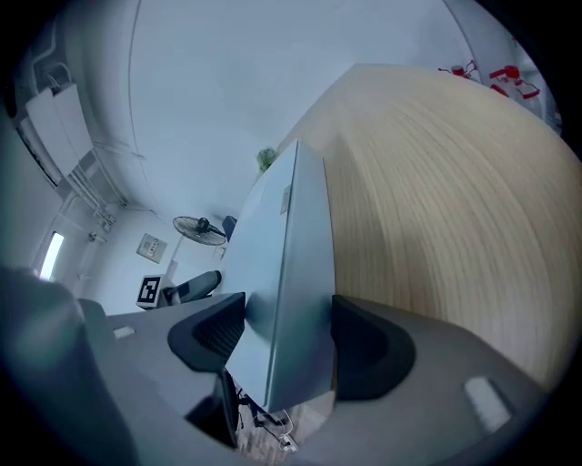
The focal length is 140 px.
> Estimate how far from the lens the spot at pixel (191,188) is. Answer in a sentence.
That's 140.5cm.
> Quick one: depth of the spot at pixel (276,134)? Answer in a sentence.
I'd estimate 78.0cm.
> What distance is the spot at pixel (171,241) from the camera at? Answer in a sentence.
It's about 245.9cm away.
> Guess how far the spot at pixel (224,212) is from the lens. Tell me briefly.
Around 176.5cm.
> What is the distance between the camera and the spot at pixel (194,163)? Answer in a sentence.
It's 107.6cm away.
